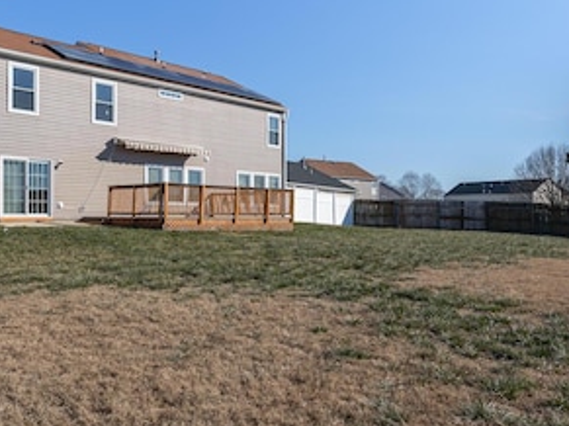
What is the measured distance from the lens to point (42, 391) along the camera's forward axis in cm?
391

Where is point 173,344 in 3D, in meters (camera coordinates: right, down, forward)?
(-0.98, 1.16, 5.00)

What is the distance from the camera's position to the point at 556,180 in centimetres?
4667

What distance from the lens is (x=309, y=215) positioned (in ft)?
87.2

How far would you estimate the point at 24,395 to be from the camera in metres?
3.83

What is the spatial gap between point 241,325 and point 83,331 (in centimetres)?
150

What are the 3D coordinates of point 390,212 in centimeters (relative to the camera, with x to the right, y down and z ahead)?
(544, 0, 3015)

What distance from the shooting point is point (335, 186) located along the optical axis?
103 ft

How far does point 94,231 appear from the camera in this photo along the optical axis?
13083 mm

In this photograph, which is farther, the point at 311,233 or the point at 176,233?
the point at 311,233

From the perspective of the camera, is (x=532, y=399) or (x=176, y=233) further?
(x=176, y=233)

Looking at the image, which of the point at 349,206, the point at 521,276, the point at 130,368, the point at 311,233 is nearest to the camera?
the point at 130,368

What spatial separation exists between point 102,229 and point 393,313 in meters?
9.31

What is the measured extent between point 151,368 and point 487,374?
256 centimetres

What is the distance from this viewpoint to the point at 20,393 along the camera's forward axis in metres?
3.86

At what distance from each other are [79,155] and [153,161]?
2.54 metres

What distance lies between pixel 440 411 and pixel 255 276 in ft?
16.2

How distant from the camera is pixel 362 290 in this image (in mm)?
7465

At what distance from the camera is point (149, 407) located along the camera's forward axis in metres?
3.69

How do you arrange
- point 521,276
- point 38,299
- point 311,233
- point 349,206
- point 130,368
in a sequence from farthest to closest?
point 349,206 > point 311,233 > point 521,276 > point 38,299 > point 130,368

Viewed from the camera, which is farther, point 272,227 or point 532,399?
point 272,227

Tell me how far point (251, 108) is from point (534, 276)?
14394mm

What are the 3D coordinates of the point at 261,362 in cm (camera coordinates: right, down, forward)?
(-19, 120, 458)
